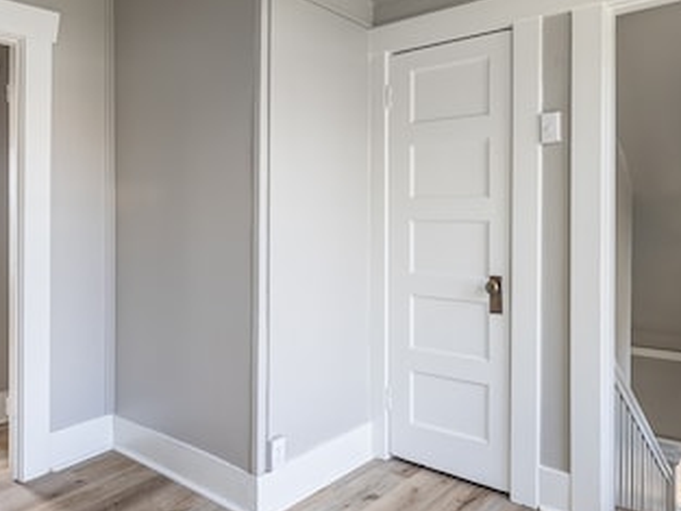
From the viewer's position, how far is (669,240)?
413 cm

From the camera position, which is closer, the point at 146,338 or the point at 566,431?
the point at 566,431

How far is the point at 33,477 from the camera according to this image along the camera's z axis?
8.90 ft

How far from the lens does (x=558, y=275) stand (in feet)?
7.59

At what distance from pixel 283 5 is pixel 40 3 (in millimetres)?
1215

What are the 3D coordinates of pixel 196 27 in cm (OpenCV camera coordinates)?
(-63, -102, 248)

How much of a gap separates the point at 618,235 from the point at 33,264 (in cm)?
351

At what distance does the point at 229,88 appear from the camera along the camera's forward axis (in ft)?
7.77

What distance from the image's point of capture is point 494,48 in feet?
7.92

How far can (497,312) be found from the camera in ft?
8.19

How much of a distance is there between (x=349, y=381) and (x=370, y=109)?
52.4 inches

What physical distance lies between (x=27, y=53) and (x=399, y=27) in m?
1.72

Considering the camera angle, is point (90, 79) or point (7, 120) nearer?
point (90, 79)

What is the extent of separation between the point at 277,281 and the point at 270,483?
0.82m

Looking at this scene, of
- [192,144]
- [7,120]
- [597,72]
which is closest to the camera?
[597,72]

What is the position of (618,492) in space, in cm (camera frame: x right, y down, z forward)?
(119, 100, 248)

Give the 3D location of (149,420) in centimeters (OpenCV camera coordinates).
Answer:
(-92, 79, 285)

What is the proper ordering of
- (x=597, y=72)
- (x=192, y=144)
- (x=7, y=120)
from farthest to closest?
(x=7, y=120), (x=192, y=144), (x=597, y=72)

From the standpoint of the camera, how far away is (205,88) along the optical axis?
8.09 feet

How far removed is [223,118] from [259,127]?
0.76 ft

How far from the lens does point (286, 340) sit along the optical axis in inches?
96.0

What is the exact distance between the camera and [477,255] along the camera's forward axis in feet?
8.36
